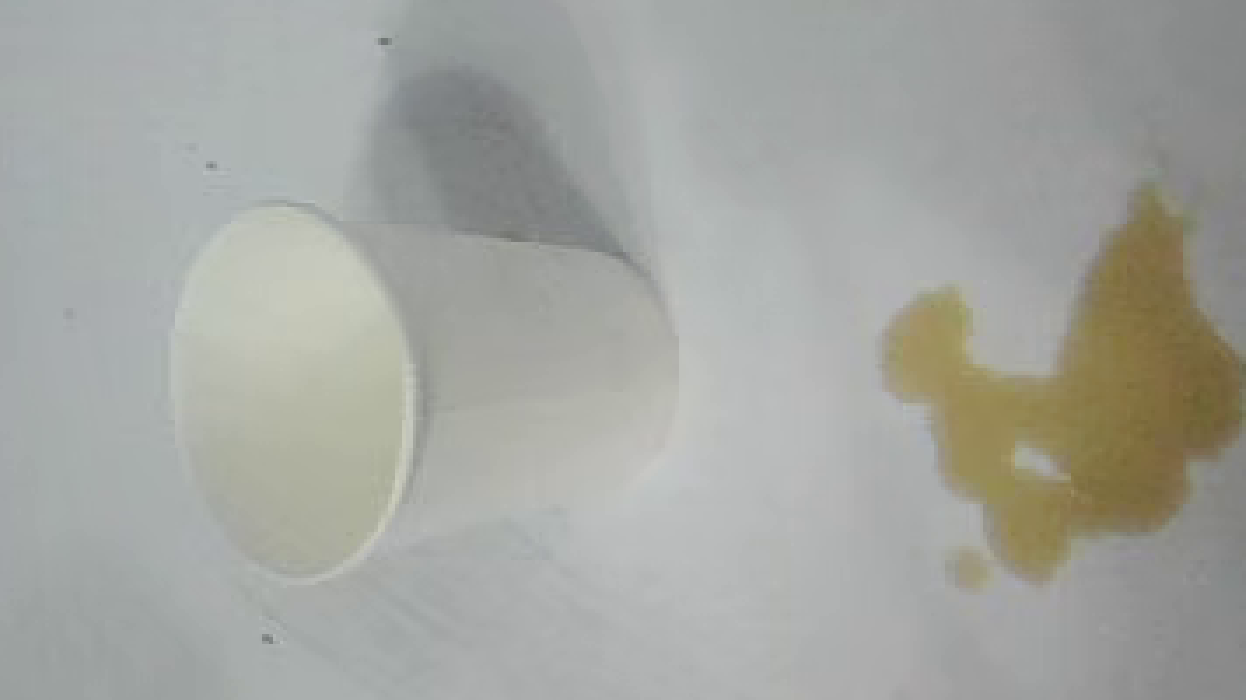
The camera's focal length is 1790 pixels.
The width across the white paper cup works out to 0.054m.
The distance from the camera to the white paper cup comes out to 0.351m.
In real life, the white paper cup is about 0.097m long.
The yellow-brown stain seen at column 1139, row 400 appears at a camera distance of 0.290m.
